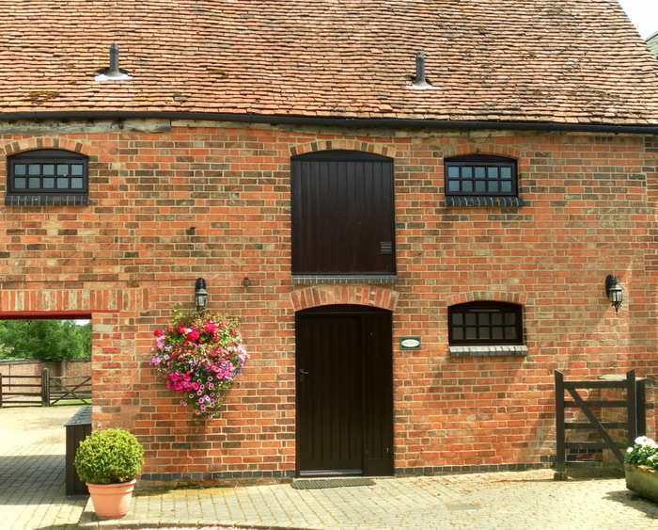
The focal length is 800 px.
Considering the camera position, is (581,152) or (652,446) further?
(581,152)

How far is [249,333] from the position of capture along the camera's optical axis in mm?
10898

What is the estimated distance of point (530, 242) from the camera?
37.9 ft

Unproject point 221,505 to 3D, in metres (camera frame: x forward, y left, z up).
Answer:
(9.59, 1.29, -2.88)

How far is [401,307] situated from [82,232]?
450 cm

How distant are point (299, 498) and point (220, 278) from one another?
311 cm

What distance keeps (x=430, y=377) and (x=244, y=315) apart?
2742 mm

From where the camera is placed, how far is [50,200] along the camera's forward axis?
1077 centimetres

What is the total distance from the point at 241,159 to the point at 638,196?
5.87 metres

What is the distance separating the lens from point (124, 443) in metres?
9.13

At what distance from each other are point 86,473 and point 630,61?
10452 mm

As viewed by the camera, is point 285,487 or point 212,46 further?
point 212,46

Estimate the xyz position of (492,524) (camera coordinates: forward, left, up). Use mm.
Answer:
(8312, -1696, -2698)

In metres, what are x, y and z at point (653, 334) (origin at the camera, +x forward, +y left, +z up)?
(11.68, -4.75, -1.02)

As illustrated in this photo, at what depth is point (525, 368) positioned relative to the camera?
37.3ft

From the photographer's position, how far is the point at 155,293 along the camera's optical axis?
1082cm

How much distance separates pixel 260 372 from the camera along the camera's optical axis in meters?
10.9

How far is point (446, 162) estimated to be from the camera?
1163 centimetres

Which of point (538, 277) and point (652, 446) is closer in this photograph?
point (652, 446)

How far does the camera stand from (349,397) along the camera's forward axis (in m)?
11.2

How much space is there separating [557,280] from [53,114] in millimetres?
7384
